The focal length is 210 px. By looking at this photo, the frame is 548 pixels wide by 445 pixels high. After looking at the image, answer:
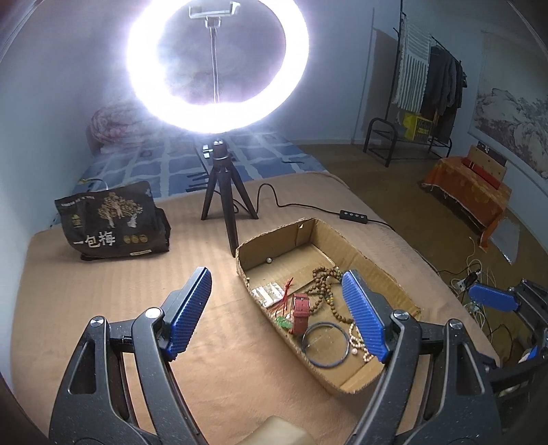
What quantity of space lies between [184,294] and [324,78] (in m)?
1.922

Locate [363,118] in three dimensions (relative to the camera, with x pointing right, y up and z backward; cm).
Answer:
(92.6, 101.3, -189.3)

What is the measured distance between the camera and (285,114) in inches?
63.52

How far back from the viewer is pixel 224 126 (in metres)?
0.291

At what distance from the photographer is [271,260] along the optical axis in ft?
1.199

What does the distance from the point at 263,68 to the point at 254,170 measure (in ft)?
1.434

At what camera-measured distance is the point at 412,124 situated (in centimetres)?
160.7

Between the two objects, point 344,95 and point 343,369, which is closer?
point 343,369

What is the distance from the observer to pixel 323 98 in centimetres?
162.7

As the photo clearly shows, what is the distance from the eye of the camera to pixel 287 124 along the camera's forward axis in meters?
1.680

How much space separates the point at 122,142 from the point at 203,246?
0.847 m

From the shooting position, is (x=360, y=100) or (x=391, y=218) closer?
(x=391, y=218)

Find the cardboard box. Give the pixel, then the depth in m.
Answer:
[373,270], 0.299 m

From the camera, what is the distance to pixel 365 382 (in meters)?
0.163

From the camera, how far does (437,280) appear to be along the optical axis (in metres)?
0.343

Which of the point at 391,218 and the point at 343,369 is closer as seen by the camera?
the point at 343,369

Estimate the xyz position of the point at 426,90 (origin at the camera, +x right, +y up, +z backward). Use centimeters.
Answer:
(152.6, 126.3, -141.7)

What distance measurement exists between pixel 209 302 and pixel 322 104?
1850 millimetres
